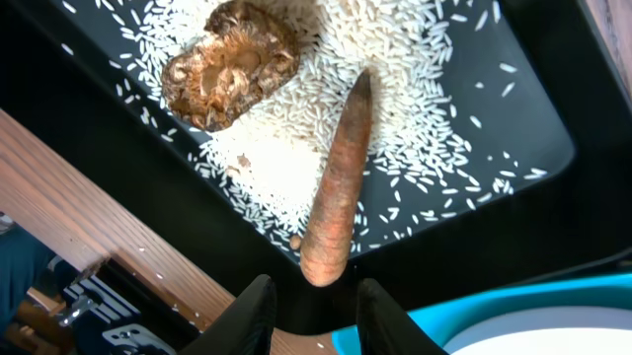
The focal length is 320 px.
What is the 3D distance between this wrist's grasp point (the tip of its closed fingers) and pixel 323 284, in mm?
90

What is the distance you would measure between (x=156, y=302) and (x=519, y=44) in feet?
1.05

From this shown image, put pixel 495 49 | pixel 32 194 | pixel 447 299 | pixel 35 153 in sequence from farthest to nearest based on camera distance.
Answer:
pixel 32 194 > pixel 35 153 > pixel 447 299 > pixel 495 49

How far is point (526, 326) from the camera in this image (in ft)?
0.57

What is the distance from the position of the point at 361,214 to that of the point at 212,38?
4.44 inches

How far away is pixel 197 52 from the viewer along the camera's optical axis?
0.415 ft

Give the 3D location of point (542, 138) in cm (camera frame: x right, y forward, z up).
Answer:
(9.4, 13.3, 1.7)

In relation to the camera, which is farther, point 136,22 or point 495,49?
point 136,22

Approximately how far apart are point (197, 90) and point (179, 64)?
13 mm

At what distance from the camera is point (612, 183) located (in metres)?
0.12

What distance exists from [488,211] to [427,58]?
82 mm

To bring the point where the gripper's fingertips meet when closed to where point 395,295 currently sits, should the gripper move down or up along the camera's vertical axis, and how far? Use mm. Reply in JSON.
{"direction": "down", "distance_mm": 27}

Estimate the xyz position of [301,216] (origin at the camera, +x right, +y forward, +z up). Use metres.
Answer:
(-0.009, 0.189, -0.022)

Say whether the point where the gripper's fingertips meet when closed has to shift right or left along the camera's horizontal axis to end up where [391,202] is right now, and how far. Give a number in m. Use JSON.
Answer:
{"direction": "right", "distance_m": 0.040}

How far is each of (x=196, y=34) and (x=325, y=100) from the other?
0.06m

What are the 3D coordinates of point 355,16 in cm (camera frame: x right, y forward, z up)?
(1.5, 12.2, 6.2)

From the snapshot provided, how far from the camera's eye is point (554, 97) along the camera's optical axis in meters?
0.12

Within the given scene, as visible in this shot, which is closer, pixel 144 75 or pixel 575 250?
pixel 575 250

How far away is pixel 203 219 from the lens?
7.49 inches

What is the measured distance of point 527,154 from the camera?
13.8 centimetres

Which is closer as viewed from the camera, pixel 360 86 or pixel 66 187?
pixel 360 86

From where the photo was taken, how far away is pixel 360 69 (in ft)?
0.43

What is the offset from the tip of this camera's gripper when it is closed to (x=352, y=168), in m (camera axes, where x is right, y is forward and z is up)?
(0.016, 0.048, 0.038)

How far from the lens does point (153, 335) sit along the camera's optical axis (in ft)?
0.92

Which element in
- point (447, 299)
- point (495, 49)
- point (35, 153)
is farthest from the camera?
point (35, 153)

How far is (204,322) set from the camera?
0.30 metres

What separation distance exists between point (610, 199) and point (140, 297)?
0.32 m
